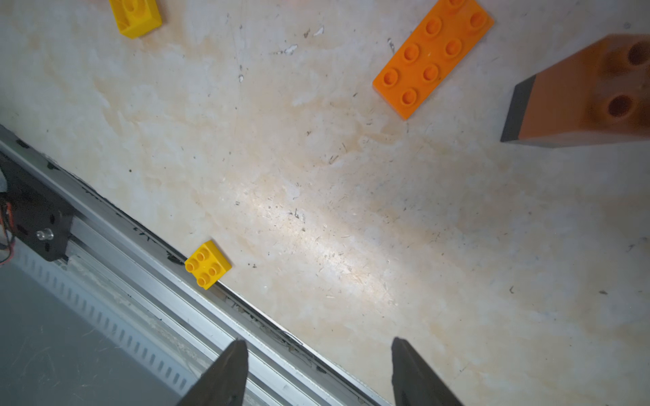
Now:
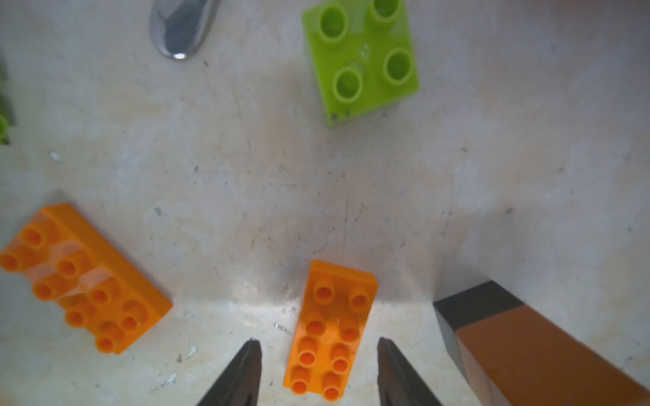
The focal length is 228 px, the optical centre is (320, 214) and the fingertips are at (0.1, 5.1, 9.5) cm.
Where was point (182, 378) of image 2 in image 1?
[298, 53]
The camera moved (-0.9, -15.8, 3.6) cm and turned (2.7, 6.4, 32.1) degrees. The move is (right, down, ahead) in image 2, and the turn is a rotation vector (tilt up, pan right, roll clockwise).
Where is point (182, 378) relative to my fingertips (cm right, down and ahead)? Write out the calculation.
Same point in image 1: (298, 53)
Lens distortion: small
Corrected for the turn = (298, 53) rotated by (-2.7, -6.4, -32.1) degrees = (193, 106)
Disparity in y = 106 − 378 = -272 px
Pixels from centre = 106 − 214 = -108 px
Depth = (focal length × move down − pixels from centre × move ahead) / disparity = (228 × (-15.8) − (-108) × 3.6) / (-272) = (-3602.4 − (-388.8)) / (-272) = -3213.6 / (-272) = 11.8 cm
Right of the camera ≈ -7.1 cm
Down from the camera ≈ 7.9 cm
From the fingertips = (right, down, depth) − fingertips = (-7.1, 7.9, 11.8) − (0.1, 5.1, 9.5) = (-7.2, 2.8, 2.3) cm
Is that point where the fingertips would close? no
